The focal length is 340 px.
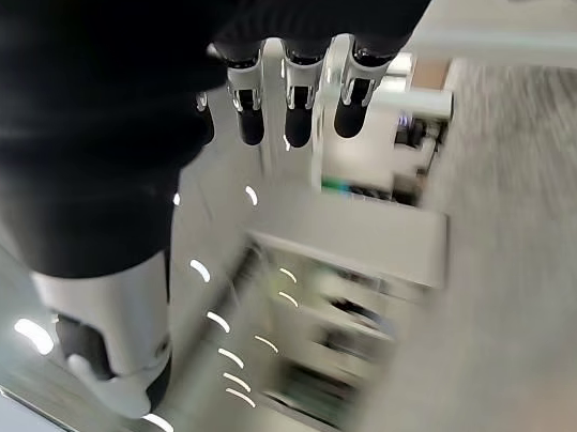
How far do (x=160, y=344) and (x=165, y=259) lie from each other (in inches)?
0.83

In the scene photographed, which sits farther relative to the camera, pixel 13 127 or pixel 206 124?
pixel 206 124

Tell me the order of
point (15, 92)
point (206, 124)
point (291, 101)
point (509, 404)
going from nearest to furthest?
point (15, 92) → point (206, 124) → point (291, 101) → point (509, 404)

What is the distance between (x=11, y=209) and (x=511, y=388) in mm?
1669

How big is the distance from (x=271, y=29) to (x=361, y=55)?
5.9 cm

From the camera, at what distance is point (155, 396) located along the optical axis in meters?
0.080

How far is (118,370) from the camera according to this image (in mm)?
70

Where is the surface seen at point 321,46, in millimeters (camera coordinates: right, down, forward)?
(12, -62, 125)

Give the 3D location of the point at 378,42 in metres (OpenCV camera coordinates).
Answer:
(0.025, -0.049, 0.097)

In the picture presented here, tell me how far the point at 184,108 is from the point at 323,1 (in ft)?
0.142

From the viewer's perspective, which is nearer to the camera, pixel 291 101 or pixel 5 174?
pixel 5 174

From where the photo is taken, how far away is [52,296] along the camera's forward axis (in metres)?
0.059

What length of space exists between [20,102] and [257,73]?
0.369ft

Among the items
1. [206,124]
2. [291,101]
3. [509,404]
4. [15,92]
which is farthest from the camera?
[509,404]

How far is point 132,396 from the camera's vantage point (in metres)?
0.075

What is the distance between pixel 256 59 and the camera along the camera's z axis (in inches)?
5.26

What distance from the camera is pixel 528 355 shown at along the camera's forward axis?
4.118 feet

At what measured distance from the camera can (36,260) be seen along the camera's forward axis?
0.180ft

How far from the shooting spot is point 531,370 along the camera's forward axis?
1.233 meters

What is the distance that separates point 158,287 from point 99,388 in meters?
0.028

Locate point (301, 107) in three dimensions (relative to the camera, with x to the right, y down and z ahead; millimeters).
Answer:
(7, -57, 179)

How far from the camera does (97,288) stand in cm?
5.9

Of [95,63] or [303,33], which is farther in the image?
[303,33]
